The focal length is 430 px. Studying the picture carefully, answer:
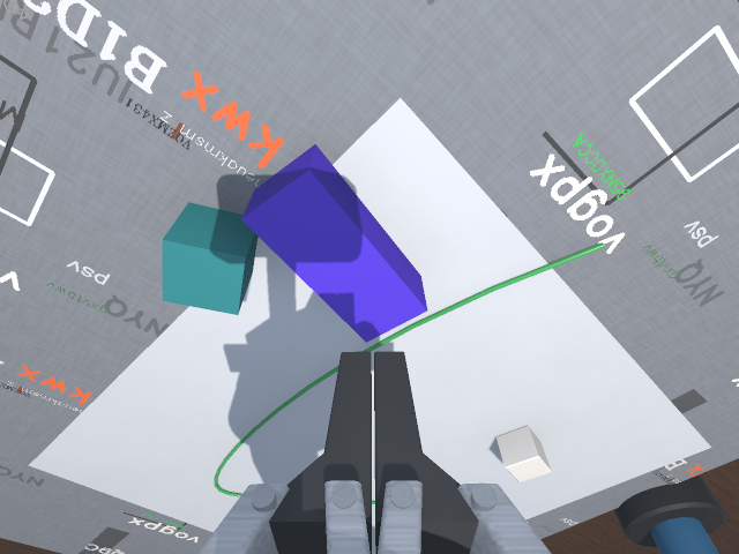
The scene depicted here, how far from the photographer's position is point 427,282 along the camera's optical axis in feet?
0.84

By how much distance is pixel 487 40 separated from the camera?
0.595 ft

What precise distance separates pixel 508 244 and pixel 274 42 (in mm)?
155

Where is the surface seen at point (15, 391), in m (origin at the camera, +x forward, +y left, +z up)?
(0.312, 0.256, -0.083)

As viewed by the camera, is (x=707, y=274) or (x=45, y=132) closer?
(x=45, y=132)

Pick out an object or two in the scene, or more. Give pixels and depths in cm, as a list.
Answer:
- block (336,245): 20.3 cm

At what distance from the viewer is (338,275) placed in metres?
0.21

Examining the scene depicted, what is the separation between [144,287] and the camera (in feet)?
0.84

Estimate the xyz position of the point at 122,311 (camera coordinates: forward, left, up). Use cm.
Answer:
(26.7, 15.3, -2.1)

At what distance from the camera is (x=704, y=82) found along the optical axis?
0.19 m

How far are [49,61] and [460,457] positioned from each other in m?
0.38

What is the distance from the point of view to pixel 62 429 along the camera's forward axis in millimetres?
340

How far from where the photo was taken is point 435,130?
0.20 meters

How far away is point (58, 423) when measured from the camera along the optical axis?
0.33 m

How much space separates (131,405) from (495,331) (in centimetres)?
27.1

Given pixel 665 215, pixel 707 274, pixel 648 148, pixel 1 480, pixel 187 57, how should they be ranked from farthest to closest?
pixel 1 480 → pixel 707 274 → pixel 665 215 → pixel 648 148 → pixel 187 57

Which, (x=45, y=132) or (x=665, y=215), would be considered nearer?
(x=45, y=132)

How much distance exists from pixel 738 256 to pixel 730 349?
0.08 meters
